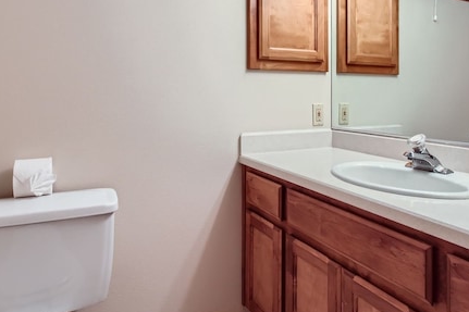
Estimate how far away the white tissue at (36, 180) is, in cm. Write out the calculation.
Edge pixels: (12, 177), (55, 177)
Physical size ≈ 15.7 cm
Apparent size = 55 − 12 = 43 px
Focal length ≈ 330 px
Distance = focal length × physical size / apparent size = 330 × 15.7 / 43 = 120.5 cm
